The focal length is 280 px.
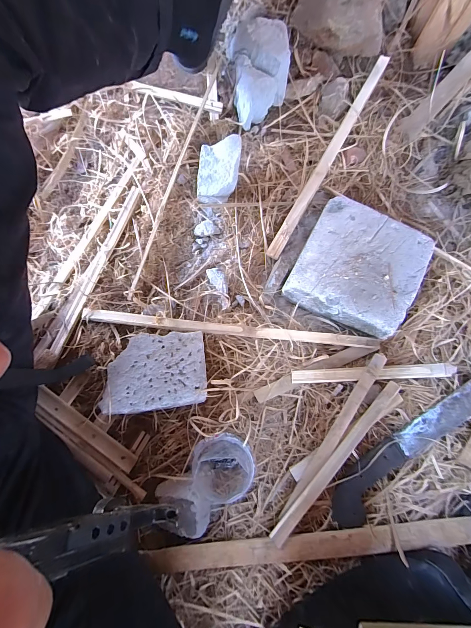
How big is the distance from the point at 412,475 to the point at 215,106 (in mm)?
772

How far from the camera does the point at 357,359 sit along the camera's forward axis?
0.496m

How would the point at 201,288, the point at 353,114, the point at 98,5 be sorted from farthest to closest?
the point at 353,114 > the point at 201,288 > the point at 98,5

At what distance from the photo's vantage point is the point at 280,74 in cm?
56.5

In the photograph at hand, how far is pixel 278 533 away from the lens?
15.45 inches

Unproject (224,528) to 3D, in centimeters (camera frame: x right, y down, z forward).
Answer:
(-1.8, 33.6, 43.7)

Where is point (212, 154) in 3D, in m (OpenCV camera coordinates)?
(-0.044, -0.297, 0.520)

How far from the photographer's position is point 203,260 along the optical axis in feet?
1.814

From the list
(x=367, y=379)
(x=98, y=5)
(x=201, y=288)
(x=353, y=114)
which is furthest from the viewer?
(x=353, y=114)

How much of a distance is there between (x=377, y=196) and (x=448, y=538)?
0.609m

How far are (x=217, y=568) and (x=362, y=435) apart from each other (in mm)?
286

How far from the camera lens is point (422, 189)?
2.017 ft

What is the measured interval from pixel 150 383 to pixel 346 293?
34.3 cm

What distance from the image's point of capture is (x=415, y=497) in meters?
0.413

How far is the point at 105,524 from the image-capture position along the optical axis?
0.151 metres

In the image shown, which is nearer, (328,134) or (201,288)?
(201,288)

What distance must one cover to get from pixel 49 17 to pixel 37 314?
38.5 centimetres

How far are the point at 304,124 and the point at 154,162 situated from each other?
337mm

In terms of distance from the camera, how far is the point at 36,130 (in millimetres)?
541

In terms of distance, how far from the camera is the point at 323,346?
523 millimetres

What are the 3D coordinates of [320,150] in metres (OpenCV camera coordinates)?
(0.181, -0.349, 0.596)

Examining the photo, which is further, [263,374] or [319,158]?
[319,158]

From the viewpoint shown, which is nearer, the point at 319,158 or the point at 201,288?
the point at 201,288
